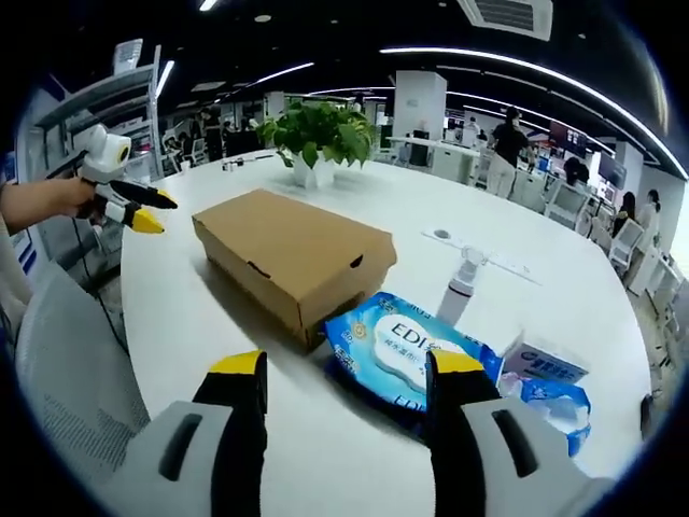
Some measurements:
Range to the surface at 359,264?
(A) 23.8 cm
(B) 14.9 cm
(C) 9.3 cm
A
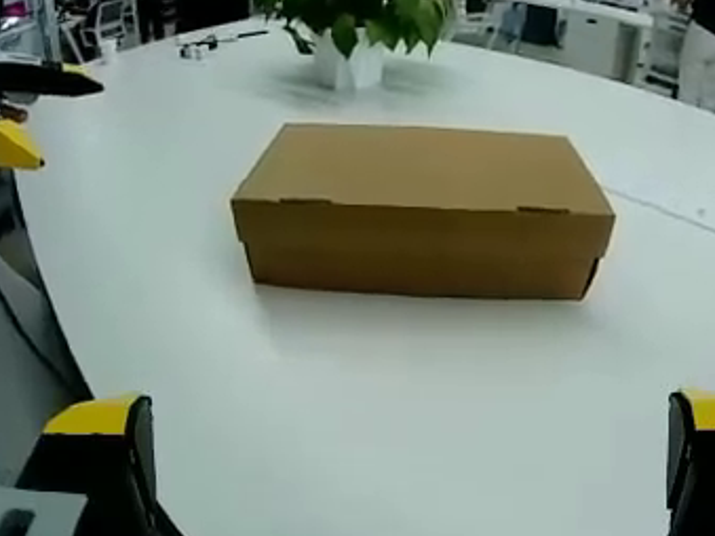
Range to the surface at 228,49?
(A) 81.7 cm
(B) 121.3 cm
B
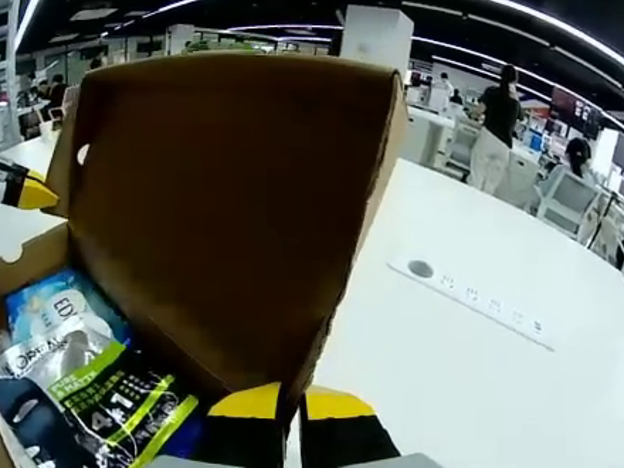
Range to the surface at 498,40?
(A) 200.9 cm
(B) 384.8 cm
B
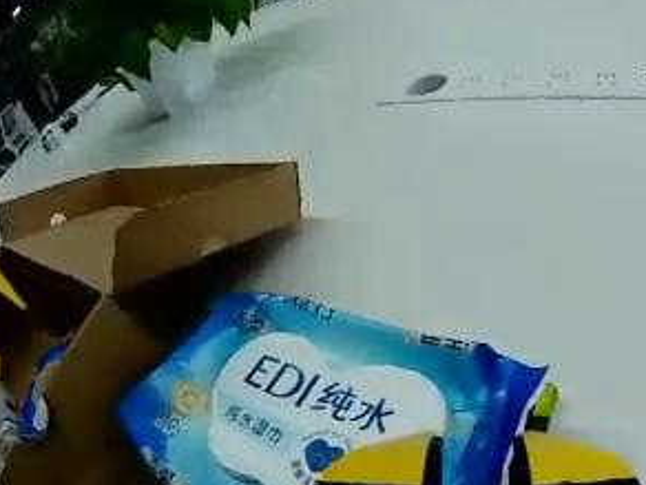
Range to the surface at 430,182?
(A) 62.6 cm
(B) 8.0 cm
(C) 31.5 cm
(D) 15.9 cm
C
